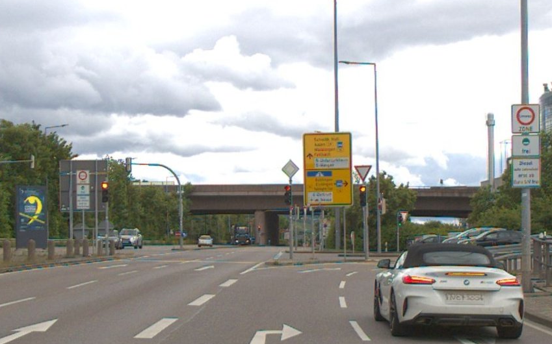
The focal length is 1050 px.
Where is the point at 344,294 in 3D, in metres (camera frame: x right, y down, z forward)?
(1.60, 2.72, 24.41)

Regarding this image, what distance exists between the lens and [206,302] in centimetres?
2091

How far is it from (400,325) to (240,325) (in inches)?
109

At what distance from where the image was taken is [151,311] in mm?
18418

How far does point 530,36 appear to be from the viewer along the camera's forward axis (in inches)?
887

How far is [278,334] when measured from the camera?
15.0 meters

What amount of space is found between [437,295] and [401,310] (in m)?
0.66

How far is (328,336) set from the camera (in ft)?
48.7

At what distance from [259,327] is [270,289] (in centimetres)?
932

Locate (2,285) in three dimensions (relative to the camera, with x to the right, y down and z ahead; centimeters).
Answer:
(-655, 259, 2496)

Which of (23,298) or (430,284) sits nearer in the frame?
(430,284)

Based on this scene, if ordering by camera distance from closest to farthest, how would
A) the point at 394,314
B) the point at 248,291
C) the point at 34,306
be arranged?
the point at 394,314
the point at 34,306
the point at 248,291

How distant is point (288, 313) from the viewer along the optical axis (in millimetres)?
18725

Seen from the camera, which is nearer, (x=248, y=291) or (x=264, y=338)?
(x=264, y=338)

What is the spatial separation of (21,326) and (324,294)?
9.68 meters

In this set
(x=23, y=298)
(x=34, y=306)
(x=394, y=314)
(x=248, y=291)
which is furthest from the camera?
(x=248, y=291)

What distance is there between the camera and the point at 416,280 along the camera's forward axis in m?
14.5

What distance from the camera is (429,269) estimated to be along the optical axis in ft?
47.8

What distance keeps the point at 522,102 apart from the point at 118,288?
1015 cm

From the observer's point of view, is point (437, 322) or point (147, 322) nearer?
point (437, 322)

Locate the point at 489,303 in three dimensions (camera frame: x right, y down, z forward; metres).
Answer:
(2.87, 1.69, 14.08)

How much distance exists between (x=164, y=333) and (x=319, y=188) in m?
34.1

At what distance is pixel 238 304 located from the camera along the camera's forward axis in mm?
20623
